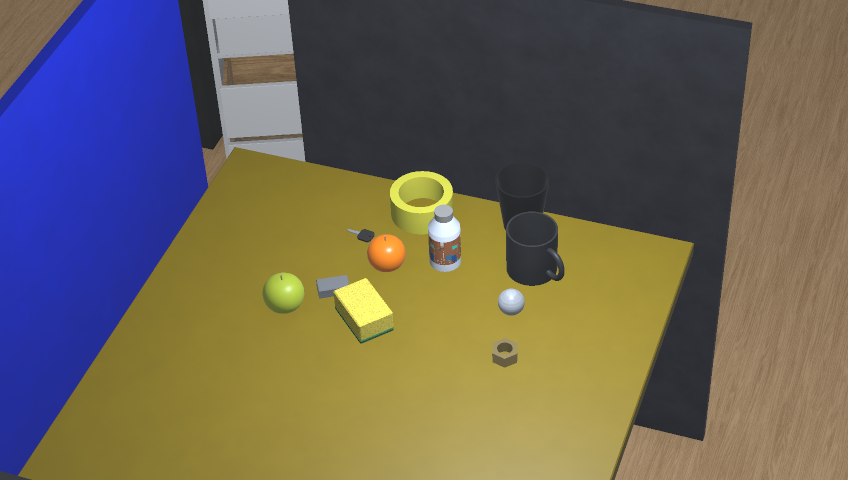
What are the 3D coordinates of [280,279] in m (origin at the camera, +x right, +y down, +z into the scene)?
(-0.227, 0.063, 2.749)

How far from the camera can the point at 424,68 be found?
10.528ft

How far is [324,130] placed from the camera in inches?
134.06

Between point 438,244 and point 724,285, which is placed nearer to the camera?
point 438,244

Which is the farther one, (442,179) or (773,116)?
(773,116)

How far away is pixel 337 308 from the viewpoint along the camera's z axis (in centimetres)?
277.0

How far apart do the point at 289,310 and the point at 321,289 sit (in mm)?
69

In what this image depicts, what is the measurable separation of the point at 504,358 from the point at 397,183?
41.7 centimetres

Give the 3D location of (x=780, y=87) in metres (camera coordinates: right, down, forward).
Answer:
(0.921, -0.394, 4.482)

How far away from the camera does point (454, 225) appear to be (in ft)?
9.144

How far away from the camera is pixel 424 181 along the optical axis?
294.3cm

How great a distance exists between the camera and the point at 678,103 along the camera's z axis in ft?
10.043

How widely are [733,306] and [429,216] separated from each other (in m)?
1.262

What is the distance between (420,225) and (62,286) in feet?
1.946

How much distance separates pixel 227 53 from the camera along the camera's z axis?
3847 millimetres

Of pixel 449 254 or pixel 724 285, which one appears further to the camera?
pixel 724 285

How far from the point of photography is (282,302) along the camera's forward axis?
2.740 meters
